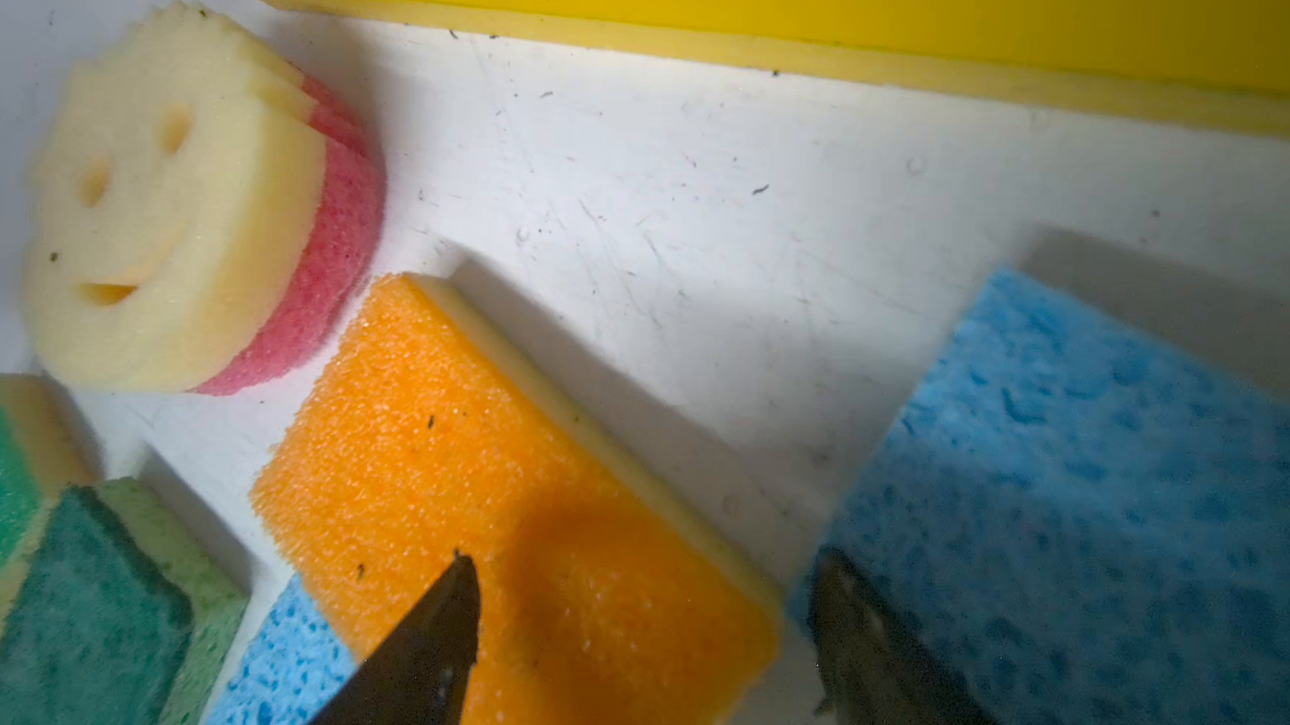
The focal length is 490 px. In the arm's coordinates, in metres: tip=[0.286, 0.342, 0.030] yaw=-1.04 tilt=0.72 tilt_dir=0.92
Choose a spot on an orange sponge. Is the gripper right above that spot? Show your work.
Orange sponge: pixel (439, 452)
Going straight down, the gripper lands at: (642, 577)
Offset right in the picture ≈ -0.049 m
Offset up in the picture ≈ 0.021 m
Picture right, in the arm's axes = (cos(yaw), sin(yaw)) = (cos(-1.04), sin(-1.04)) = (0.506, -0.862)
Picture up, in the arm's axes = (-sin(yaw), cos(yaw)) = (0.862, 0.506)
Move = offset right × picture right + offset up × picture up = -0.049 × (0.506, -0.862) + 0.021 × (0.862, 0.506) = (-0.007, 0.053) m
New position = tip + move = (0.286, 0.342) + (-0.007, 0.053) = (0.279, 0.395) m
Distance to move = √((-0.007)² + 0.053²) = 0.053 m
Lined up (within 0.02 m)? 0.053 ≥ 0.02, so no
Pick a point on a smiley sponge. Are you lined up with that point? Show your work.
Smiley sponge: pixel (206, 180)
Going straight down, the gripper lands at: (642, 577)
Offset right in the picture ≈ -0.109 m
Offset up in the picture ≈ 0.083 m
Picture right, in the arm's axes = (cos(yaw), sin(yaw)) = (cos(-1.04), sin(-1.04)) = (0.506, -0.862)
Picture up, in the arm's axes = (-sin(yaw), cos(yaw)) = (0.862, 0.506)
Move = offset right × picture right + offset up × picture up = -0.109 × (0.506, -0.862) + 0.083 × (0.862, 0.506) = (0.016, 0.136) m
New position = tip + move = (0.286, 0.342) + (0.016, 0.136) = (0.302, 0.478) m
Distance to move = √(0.016² + 0.136²) = 0.137 m
Lined up (within 0.02 m)? 0.137 ≥ 0.02, so no
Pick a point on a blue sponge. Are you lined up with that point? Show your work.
Blue sponge: pixel (1092, 518)
Going straight down, the gripper lands at: (642, 577)
Offset right in the picture ≈ 0.074 m
Offset up in the picture ≈ 0.014 m
Picture right, in the arm's axes = (cos(yaw), sin(yaw)) = (cos(-1.04), sin(-1.04)) = (0.506, -0.862)
Picture up, in the arm's axes = (-sin(yaw), cos(yaw)) = (0.862, 0.506)
Move = offset right × picture right + offset up × picture up = 0.074 × (0.506, -0.862) + 0.014 × (0.862, 0.506) = (0.050, -0.057) m
New position = tip + move = (0.286, 0.342) + (0.050, -0.057) = (0.336, 0.285) m
Distance to move = √(0.050² + (-0.057)²) = 0.076 m
Lined up (within 0.02 m)? 0.076 ≥ 0.02, so no
